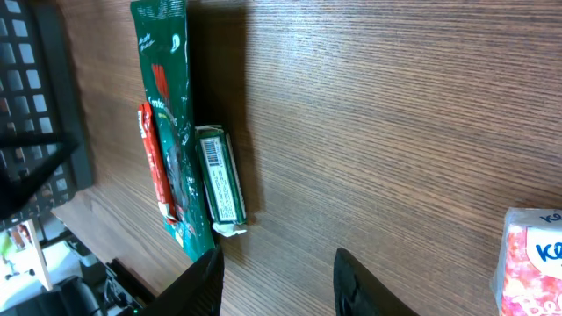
Q: in the end effector's frame, how should the end effector translate to align with the packet near <159, 14> in mm? Move 104 millimeters left and 82 millimeters up.
find the forward offset of the packet near <159, 14> from the fingertips along the gripper's axis
Give it in mm. Looks like 199 millimeters.
